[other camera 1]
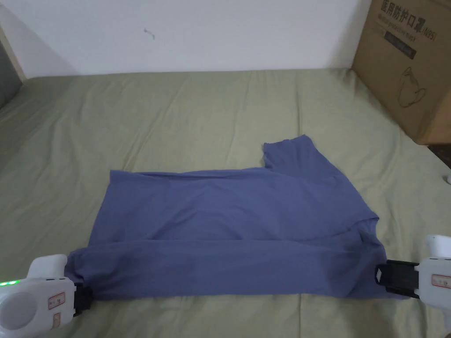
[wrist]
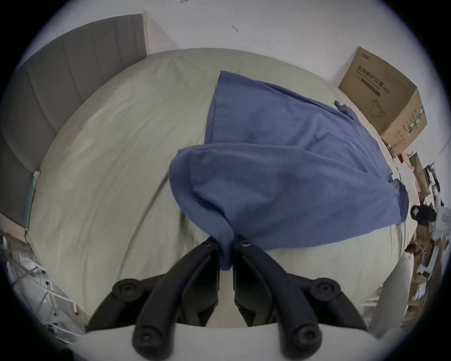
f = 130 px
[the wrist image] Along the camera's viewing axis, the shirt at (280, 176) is 6.0 inches out.
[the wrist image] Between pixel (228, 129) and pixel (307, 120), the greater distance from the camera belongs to pixel (307, 120).
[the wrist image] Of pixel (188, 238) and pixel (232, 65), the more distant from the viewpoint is pixel (232, 65).
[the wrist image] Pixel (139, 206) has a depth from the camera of 4.8 inches.
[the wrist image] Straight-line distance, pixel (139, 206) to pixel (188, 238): 2.5 inches.
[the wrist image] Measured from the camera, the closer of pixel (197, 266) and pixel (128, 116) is pixel (197, 266).
